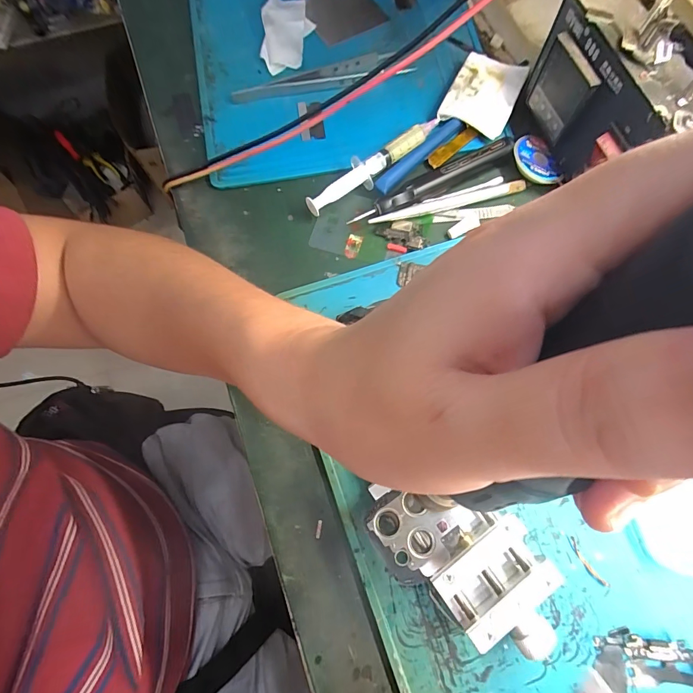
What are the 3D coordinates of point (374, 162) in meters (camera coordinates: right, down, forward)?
(0.022, -0.140, 0.296)

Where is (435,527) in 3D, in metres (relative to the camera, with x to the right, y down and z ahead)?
(0.050, 0.100, 0.199)

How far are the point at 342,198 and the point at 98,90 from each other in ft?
4.287

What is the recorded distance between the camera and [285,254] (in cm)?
29.3

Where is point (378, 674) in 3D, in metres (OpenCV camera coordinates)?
(0.018, 0.184, 0.198)

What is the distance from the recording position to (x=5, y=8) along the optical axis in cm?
69.7

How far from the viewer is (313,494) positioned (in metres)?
0.231

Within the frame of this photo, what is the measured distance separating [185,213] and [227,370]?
20.2 centimetres

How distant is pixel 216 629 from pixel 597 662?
35.4 centimetres

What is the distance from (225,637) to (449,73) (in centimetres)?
59.4

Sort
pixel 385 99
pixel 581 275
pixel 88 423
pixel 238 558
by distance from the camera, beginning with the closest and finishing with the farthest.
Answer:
1. pixel 581 275
2. pixel 385 99
3. pixel 238 558
4. pixel 88 423

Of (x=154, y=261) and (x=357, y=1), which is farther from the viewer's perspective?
(x=357, y=1)

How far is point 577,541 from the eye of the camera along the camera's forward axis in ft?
0.698

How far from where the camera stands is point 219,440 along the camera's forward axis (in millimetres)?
447

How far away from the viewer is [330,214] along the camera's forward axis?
0.974 feet

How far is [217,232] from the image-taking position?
0.298 meters

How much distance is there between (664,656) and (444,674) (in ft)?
0.401

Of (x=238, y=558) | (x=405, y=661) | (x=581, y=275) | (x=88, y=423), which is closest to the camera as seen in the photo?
(x=581, y=275)

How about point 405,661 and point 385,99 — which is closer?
point 405,661

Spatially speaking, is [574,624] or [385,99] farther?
[385,99]

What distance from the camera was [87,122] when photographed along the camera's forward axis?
1.051 m

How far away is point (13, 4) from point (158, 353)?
34.71 inches

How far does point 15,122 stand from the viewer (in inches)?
44.11
